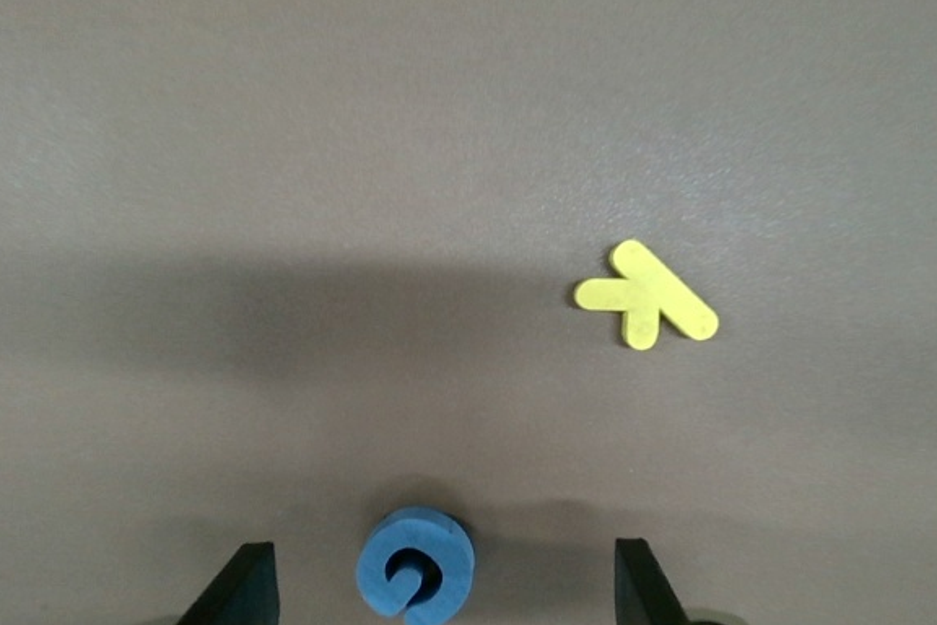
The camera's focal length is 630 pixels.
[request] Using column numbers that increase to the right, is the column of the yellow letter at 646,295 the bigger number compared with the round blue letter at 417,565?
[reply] yes
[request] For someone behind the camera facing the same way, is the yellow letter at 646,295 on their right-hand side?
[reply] yes
